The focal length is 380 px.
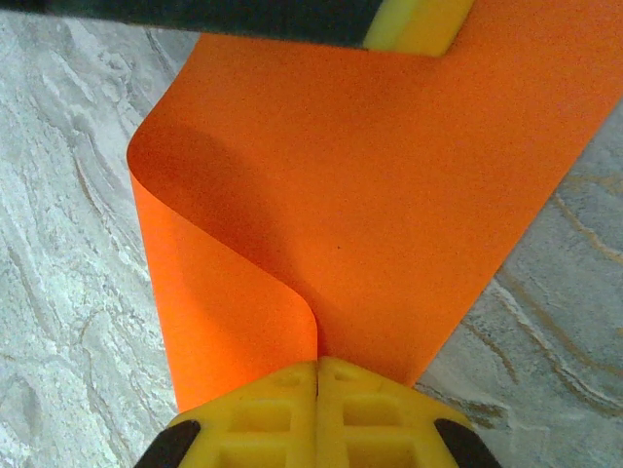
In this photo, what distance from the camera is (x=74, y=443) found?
0.149 meters

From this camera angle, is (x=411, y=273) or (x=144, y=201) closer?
(x=411, y=273)

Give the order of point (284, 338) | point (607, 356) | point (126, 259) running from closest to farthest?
1. point (607, 356)
2. point (284, 338)
3. point (126, 259)

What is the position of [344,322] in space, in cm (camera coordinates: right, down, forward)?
(0.8, 2.1, 9.1)

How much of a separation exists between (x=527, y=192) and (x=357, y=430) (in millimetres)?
55

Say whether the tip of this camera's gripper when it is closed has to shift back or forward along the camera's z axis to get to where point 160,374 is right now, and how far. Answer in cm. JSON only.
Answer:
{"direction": "forward", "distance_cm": 3.2}

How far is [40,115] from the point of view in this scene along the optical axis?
148 mm

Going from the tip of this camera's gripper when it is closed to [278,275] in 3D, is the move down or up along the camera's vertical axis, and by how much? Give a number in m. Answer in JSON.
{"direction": "up", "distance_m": 0.025}

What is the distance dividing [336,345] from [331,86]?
62mm

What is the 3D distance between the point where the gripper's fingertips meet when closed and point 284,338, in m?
0.013

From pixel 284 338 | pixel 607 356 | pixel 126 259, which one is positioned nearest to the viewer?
pixel 607 356

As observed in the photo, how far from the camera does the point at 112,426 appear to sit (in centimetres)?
13.8

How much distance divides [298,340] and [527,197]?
62 millimetres

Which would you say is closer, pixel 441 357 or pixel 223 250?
pixel 441 357

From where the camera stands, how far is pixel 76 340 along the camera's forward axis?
14.5 cm

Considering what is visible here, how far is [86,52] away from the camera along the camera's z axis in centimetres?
13.4

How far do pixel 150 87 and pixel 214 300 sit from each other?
2.80 inches

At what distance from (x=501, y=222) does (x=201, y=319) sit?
3.27 inches

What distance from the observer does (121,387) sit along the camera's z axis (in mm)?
134

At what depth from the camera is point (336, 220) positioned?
9.1 centimetres

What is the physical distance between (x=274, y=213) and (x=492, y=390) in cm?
6.4

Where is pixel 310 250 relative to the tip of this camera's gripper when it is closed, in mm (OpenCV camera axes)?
(-2, -32, 1)

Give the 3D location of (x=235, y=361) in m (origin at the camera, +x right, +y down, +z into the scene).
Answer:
(-0.022, 0.035, 0.106)

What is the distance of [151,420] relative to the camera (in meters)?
0.128

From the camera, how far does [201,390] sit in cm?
11.3

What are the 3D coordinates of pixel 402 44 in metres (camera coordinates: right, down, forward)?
(0.013, -0.027, 0.053)

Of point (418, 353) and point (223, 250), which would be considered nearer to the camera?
point (418, 353)
